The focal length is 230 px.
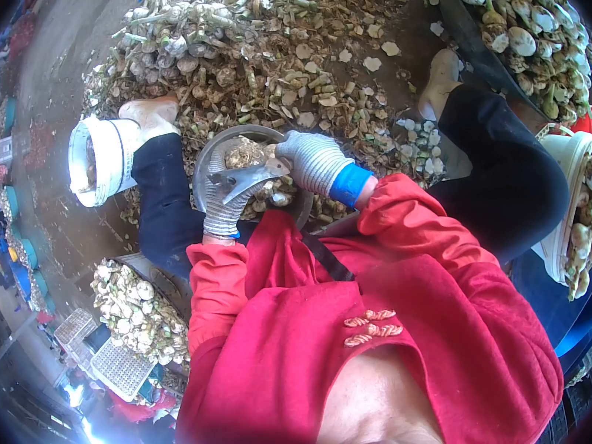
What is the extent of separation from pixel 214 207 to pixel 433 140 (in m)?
0.585

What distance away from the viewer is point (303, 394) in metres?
0.143

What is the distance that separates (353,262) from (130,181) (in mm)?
654

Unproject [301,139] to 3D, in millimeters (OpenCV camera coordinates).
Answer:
(8, -122, 326)

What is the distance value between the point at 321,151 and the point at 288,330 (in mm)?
239

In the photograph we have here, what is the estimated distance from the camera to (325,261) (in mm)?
315

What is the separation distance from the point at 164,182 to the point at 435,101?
0.649m

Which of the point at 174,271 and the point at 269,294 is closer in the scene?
the point at 269,294

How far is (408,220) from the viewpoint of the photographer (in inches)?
10.25

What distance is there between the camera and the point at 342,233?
18.24 inches

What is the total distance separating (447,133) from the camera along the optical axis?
1.242 ft

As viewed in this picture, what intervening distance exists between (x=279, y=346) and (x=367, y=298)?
0.107 metres

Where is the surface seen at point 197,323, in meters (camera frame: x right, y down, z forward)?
(-0.148, 0.152, 0.295)

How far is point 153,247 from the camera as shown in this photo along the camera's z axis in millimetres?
414

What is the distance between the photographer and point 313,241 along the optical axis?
1.146 ft

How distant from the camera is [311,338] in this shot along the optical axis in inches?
7.59

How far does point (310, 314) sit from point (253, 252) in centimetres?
22.9

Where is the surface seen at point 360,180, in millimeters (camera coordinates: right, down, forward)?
(88, -57, 301)

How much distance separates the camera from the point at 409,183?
27.3cm
